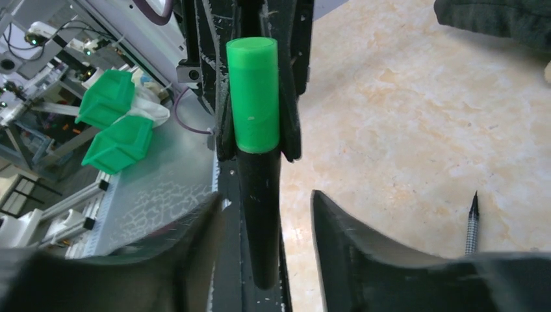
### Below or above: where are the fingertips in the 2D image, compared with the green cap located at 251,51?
The fingertips appear below the green cap located at 251,51 in the 2D image.

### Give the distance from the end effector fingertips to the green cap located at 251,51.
It measures 87 mm.

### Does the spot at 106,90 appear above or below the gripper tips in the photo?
The spot at 106,90 appears above the gripper tips in the photo.

